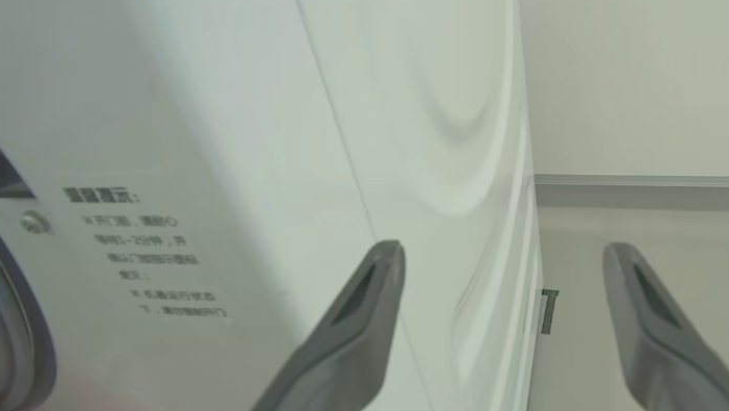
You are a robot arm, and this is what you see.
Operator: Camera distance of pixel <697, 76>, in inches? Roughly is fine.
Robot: It's about 25 inches away.
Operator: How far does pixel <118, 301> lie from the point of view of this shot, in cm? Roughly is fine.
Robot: 17 centimetres or so.
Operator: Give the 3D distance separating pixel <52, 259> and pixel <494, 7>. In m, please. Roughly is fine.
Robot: Around 0.36 metres, point to point.
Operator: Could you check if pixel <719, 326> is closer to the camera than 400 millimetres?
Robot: No
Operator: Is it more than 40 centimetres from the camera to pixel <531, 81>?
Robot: Yes
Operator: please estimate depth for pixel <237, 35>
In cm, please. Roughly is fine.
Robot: It's about 14 centimetres away.
